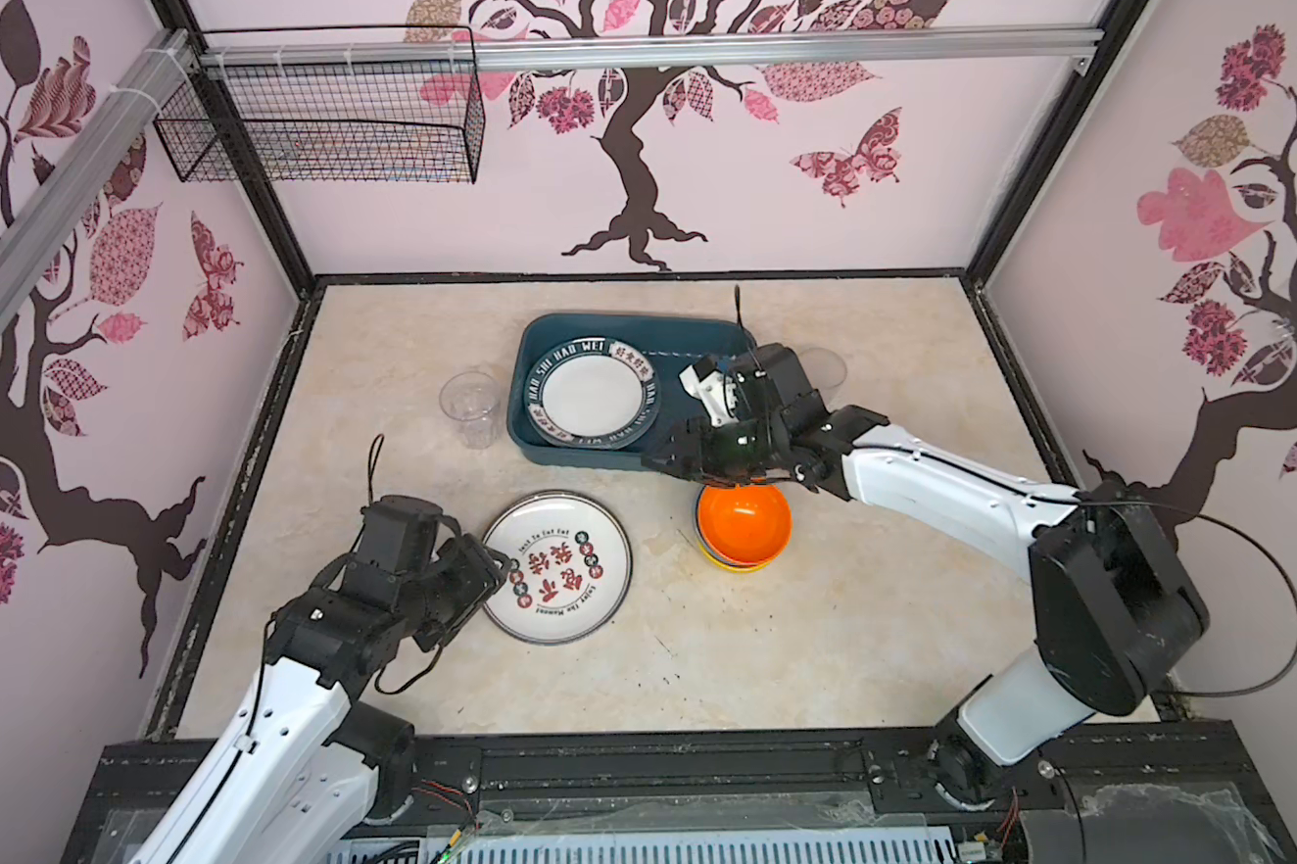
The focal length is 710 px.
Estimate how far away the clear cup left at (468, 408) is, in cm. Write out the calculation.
Opposite edges: (468, 369), (468, 447)
Actual span ≈ 11.2 cm
Span in the image = 447 - 369 = 78 px
Depth = focal length · actual span / span in the image = 710 · 11.2 / 78 = 101.9 cm
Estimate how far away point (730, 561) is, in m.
0.831
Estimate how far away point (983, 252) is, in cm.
122.1
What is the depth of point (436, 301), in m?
1.217
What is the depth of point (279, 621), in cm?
56.6
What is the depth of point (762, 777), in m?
0.771
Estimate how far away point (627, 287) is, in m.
1.243
